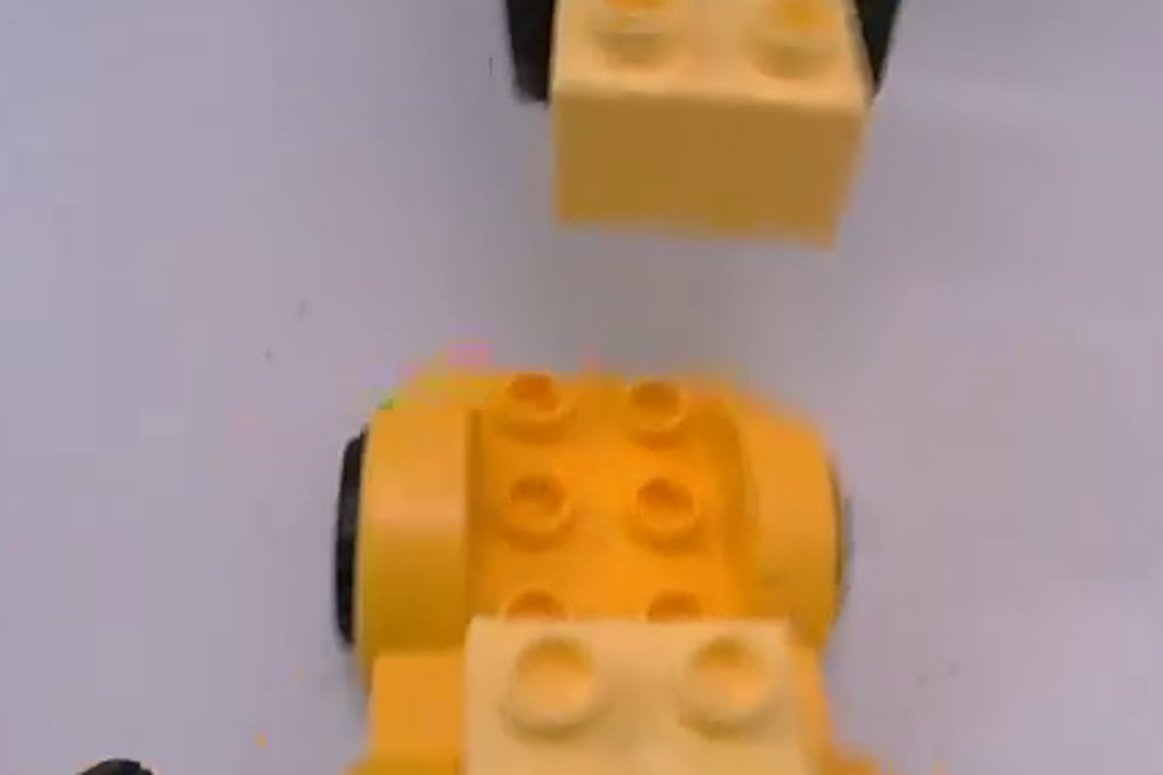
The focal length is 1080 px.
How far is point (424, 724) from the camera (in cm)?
11.0
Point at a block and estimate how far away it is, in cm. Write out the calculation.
Position in the image: (707, 50)
Opposite edges: (552, 57), (871, 80)
Size in the image = sqrt((871 - 552)^2 + (80 - 57)^2) = 320 px
Actual size: about 3.3 cm
Distance = focal length * actual size / size in the image = 1080 * 3.3 / 320 = 11.1 cm
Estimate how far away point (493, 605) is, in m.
0.127
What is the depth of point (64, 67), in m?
0.209
